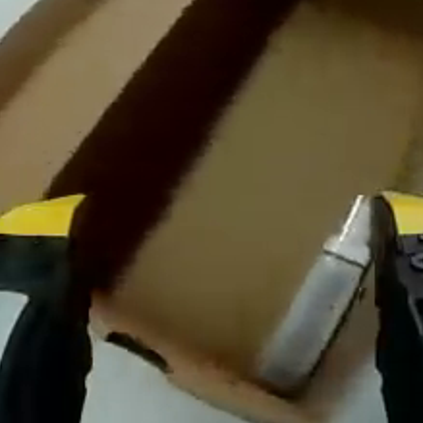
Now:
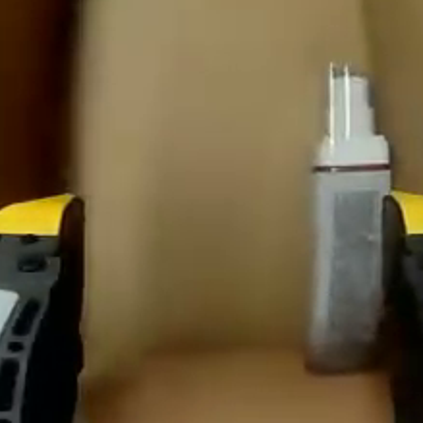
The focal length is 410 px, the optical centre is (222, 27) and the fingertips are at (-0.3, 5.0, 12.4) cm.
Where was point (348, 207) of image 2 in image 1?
[331, 281]
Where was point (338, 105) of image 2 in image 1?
[353, 221]
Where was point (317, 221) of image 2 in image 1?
[308, 282]
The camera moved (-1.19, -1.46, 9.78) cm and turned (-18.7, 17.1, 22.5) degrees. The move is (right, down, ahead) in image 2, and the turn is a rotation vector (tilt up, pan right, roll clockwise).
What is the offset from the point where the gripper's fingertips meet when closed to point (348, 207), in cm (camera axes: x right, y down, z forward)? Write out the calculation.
Match in image 1: (331, 281)
Lens distortion: too large to triangulate
Estimated depth ≈ 12.9 cm
Right of the camera ≈ 4.4 cm
Down from the camera ≈ 6.3 cm
From the fingertips = (right, down, depth) − fingertips = (4.4, 6.3, 12.9) − (-0.3, 5.0, 12.4) = (4.7, 1.3, 0.5) cm
Between the fingers? maybe
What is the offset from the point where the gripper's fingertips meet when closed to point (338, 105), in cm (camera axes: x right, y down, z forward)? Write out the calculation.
Match in image 1: (353, 221)
Lens distortion: too large to triangulate
Estimated depth ≈ 14.9 cm
Right of the camera ≈ 4.4 cm
Down from the camera ≈ 2.9 cm
From the fingertips = (right, down, depth) − fingertips = (4.4, 2.9, 14.9) − (-0.3, 5.0, 12.4) = (4.7, -2.1, 2.5) cm
Between the fingers? no
